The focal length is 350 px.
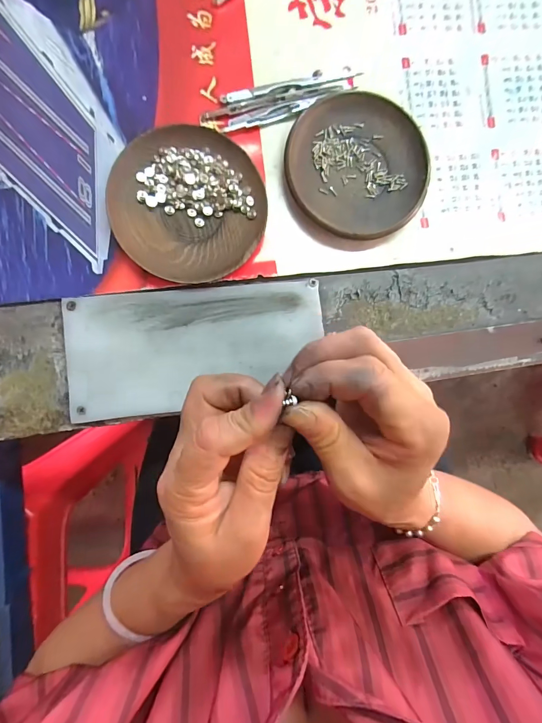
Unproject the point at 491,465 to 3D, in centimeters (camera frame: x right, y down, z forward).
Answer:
(64.1, 30.4, 102.9)

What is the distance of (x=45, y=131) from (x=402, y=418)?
326mm

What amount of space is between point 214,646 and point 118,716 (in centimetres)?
6.1

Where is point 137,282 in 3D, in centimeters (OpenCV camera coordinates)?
(-10.3, -6.1, 27.2)

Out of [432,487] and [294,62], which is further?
[294,62]

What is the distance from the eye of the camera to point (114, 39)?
10.75 inches

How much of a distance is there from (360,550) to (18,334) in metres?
0.309

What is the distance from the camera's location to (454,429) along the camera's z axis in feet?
3.425

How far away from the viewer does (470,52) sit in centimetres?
30.6

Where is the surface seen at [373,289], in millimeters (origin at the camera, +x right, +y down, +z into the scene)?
(86, -60, 296)

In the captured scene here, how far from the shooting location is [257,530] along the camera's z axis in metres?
0.178

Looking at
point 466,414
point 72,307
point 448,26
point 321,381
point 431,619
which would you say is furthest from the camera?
point 466,414

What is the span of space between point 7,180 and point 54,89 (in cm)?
7.9

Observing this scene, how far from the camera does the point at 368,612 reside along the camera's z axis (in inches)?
8.86

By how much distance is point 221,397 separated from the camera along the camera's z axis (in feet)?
0.588

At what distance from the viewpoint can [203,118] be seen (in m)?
0.278

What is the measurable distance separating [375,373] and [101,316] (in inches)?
8.26

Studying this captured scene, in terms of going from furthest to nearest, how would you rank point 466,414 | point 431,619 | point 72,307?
1. point 466,414
2. point 72,307
3. point 431,619

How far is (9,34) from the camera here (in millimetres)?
265

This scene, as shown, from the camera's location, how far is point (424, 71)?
0.986 ft

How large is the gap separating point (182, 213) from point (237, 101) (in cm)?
9.8

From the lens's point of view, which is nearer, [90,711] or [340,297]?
[90,711]

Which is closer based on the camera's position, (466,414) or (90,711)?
(90,711)
